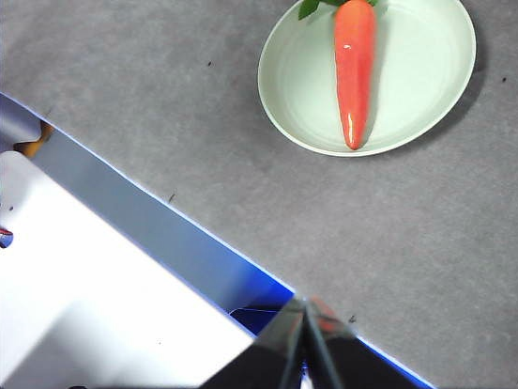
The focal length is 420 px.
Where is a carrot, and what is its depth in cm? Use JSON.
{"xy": [356, 16], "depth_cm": 38.4}
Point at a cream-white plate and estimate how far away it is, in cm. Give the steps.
Position in the image: (426, 37)
Opposite edges: (258, 78), (468, 78)
Apparent size = 468 - 258 = 210 px
Real size: about 19.6 cm
Depth = focal length * real size / apparent size = 420 * 19.6 / 210 = 39.2 cm
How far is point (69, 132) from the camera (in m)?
0.490
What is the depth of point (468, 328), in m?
0.322
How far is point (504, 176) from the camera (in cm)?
34.7
